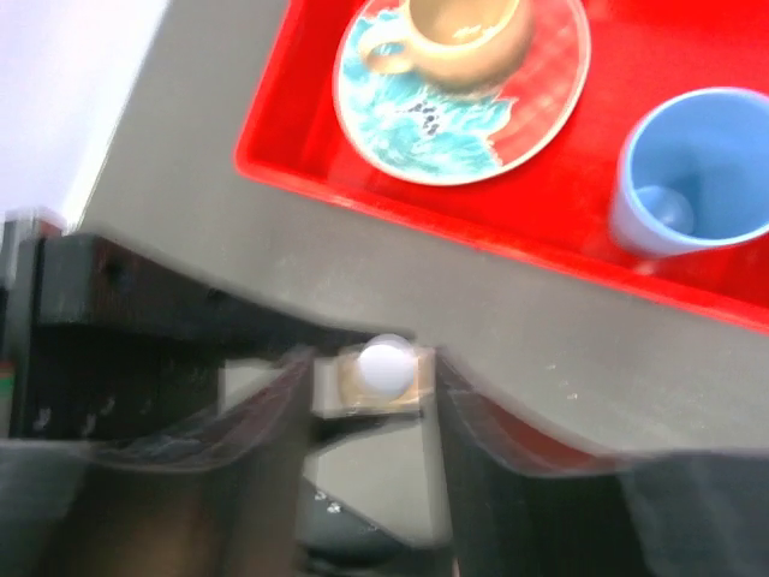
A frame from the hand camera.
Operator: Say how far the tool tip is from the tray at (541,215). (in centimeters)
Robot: Around 30.0 cm
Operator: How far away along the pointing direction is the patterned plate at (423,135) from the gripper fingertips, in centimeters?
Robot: Around 30.0 cm
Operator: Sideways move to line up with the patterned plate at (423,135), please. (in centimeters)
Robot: 4.0 cm right
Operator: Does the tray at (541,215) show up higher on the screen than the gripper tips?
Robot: Yes
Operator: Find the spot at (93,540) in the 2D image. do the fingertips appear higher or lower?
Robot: Higher
